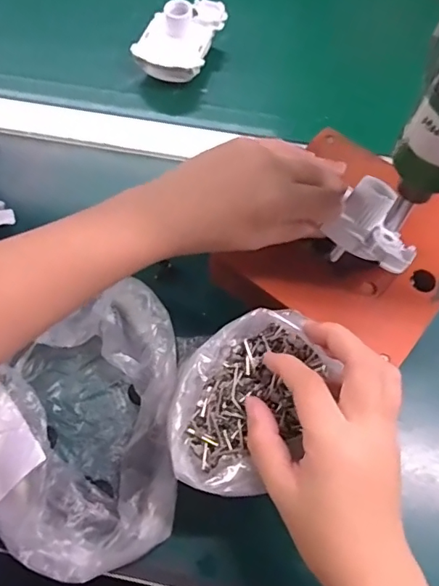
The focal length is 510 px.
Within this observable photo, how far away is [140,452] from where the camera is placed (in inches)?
13.39

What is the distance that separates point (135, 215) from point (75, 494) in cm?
18.9

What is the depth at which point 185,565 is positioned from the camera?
33.4 cm

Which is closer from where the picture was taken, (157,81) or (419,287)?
(419,287)

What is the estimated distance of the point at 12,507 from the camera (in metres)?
0.33

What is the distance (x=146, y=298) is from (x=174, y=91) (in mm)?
267

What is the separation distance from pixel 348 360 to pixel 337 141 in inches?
8.45

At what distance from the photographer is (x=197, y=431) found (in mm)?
295

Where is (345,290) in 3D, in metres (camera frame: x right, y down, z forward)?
(0.088, -0.001, 0.353)

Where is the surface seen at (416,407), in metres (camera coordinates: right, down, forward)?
(0.150, 0.087, 0.386)

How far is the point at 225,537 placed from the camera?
0.34 m

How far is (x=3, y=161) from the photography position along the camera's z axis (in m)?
0.48

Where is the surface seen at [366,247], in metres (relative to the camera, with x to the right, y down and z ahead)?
(0.094, -0.029, 0.325)

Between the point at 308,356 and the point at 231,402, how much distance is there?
0.06m

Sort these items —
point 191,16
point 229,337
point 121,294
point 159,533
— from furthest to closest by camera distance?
point 191,16 > point 121,294 > point 159,533 > point 229,337

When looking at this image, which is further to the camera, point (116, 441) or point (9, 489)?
point (116, 441)

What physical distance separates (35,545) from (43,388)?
11.1cm

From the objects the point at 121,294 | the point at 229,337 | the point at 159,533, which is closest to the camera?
the point at 229,337

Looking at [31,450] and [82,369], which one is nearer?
[31,450]

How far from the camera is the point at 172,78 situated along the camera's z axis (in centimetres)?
50.4

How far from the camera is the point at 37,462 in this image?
33.3 cm

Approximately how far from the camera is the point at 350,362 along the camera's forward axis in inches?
10.43

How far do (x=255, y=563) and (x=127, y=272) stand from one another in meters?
0.21
